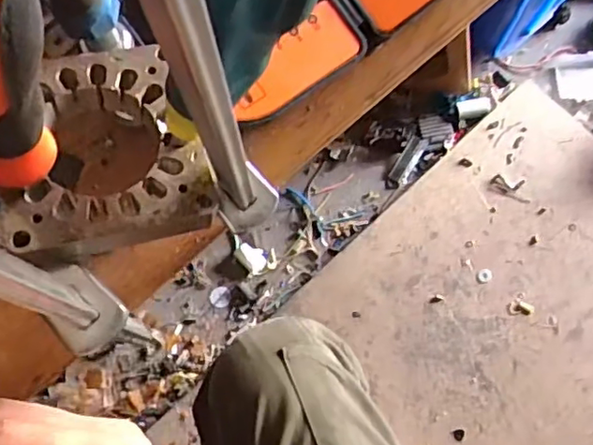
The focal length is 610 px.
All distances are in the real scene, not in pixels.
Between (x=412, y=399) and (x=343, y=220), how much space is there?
1.060 feet

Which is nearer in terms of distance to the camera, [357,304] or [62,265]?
[62,265]

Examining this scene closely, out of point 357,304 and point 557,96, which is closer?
point 357,304

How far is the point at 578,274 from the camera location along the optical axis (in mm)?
1018

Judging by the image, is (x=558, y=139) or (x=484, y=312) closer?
(x=484, y=312)

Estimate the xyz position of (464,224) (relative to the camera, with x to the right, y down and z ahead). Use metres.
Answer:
(0.289, 0.004, 1.048)

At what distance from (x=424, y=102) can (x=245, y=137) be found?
86.1 cm

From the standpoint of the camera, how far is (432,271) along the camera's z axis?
3.350 ft

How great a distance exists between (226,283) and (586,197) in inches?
25.49

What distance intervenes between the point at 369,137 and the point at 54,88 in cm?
91.2

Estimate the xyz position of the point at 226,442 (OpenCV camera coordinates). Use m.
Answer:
(-0.055, 0.172, 0.469)

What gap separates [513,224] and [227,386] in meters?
0.728

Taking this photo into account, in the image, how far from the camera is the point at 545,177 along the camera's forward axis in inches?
42.25

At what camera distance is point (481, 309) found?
1002 millimetres

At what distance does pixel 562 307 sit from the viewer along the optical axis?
100.5 cm

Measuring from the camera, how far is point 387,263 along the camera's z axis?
1018mm

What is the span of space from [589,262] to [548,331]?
0.146 m

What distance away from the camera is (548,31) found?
3.933ft

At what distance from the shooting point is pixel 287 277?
3.396 feet

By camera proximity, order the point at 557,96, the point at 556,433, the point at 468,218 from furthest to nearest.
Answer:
the point at 557,96 > the point at 468,218 > the point at 556,433

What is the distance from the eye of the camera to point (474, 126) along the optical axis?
3.681ft

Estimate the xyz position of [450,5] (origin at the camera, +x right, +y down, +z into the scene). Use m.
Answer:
(0.084, -0.119, 0.338)

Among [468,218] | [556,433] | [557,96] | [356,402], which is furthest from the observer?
[557,96]
